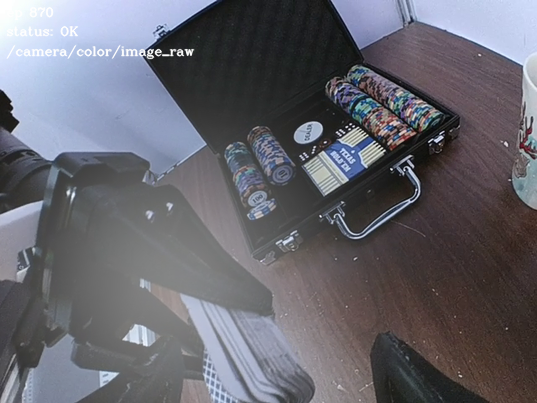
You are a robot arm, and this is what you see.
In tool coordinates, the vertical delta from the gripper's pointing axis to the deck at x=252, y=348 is 5mm up.
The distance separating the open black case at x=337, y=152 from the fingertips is 286mm.
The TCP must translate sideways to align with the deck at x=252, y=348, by 9mm to the left.
